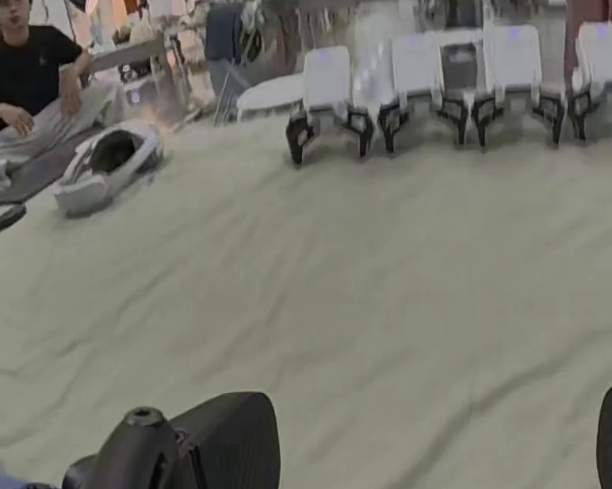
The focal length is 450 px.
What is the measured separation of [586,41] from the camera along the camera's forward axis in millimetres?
603

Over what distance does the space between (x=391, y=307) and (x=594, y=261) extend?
219mm

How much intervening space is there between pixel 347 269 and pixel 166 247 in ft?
0.994

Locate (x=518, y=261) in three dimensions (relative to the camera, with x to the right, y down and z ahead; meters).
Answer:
(0.221, 0.021, 0.438)

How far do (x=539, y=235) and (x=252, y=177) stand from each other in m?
0.521

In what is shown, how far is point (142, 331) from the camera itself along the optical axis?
512 millimetres

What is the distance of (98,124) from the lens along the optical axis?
191.4 cm

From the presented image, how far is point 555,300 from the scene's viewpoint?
37.6 cm

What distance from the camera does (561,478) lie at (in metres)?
0.246

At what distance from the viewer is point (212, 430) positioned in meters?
0.075

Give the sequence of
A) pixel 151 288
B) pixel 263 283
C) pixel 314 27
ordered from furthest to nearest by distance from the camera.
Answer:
pixel 314 27, pixel 151 288, pixel 263 283

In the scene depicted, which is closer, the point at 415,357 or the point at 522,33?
the point at 415,357

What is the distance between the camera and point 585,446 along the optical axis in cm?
25.5

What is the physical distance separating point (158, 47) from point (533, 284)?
282.1cm

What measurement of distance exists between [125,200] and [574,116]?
862mm

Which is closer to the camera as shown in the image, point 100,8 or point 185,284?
point 185,284

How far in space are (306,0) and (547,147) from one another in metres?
1.930

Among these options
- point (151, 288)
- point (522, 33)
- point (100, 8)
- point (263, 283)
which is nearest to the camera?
point (263, 283)

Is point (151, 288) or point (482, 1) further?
point (482, 1)

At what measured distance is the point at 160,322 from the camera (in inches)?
20.42

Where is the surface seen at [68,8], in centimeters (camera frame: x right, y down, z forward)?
(-405.5, -345.4, 606.9)

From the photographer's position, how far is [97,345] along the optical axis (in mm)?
512

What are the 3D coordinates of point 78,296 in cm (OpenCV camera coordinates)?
(-33.4, 7.9, 61.8)
